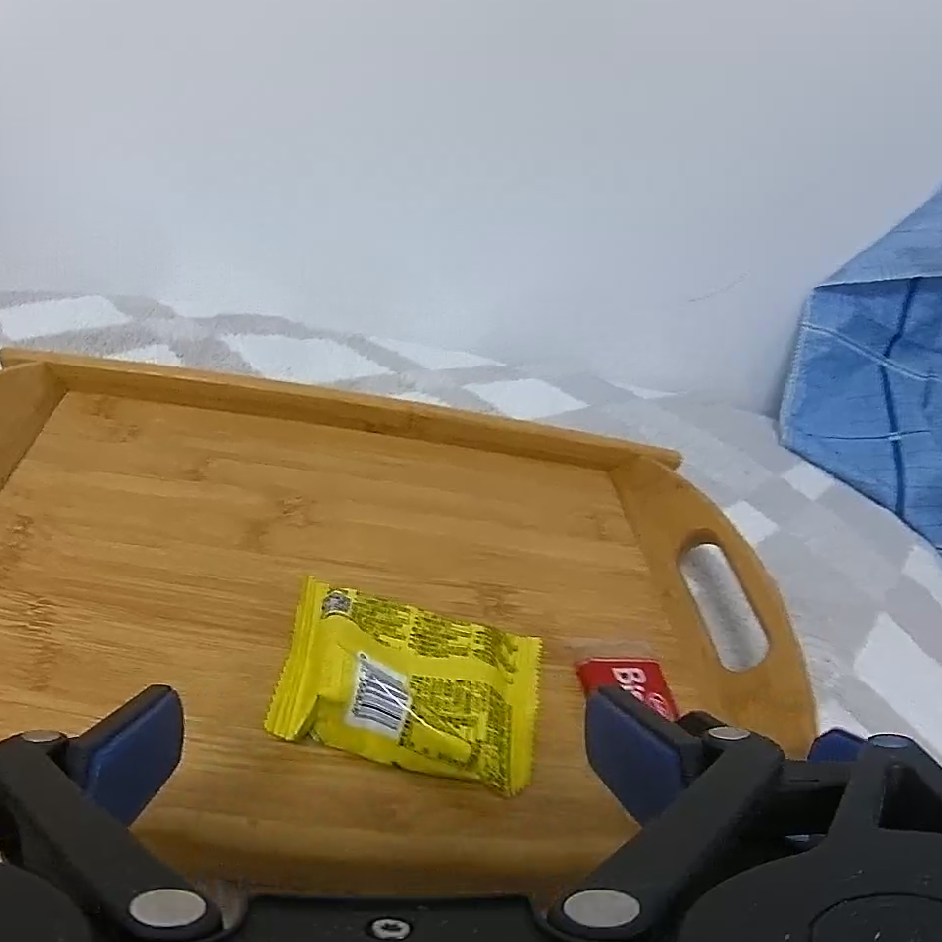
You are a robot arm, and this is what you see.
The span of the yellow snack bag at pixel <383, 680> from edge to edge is 8.4 centimeters.
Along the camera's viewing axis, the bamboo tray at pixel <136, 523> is 29.7 centimeters out.
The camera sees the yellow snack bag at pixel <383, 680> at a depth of 23.0 centimeters.
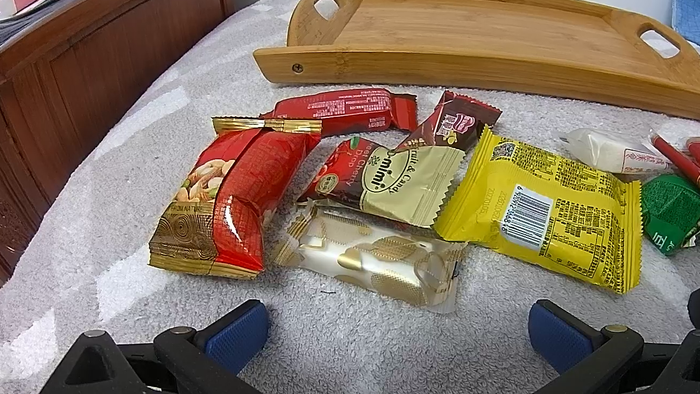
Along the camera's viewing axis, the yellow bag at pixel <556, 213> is 16.6 centimeters out.
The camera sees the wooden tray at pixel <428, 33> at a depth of 32.4 centimeters.
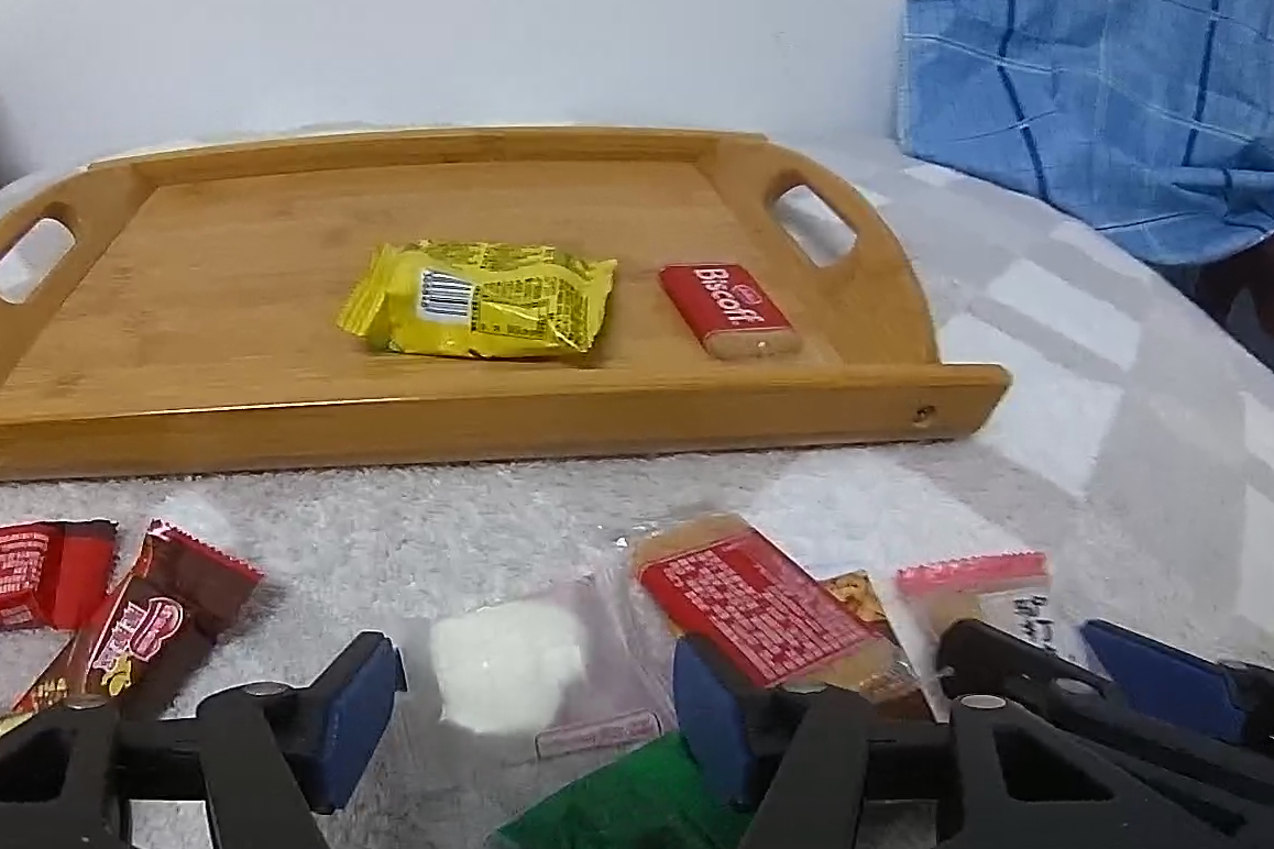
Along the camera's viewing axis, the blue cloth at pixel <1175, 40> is 50.4 centimeters out.
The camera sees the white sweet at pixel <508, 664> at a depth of 18.7 centimeters.
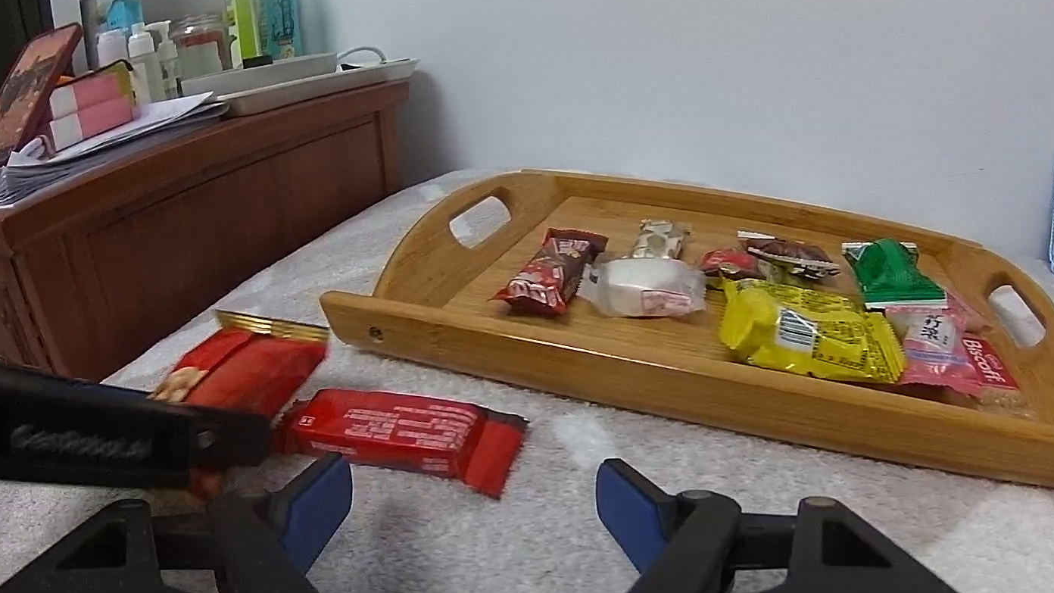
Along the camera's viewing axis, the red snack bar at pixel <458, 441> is 19.0 centimeters out.
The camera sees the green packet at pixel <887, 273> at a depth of 24.1 centimeters.
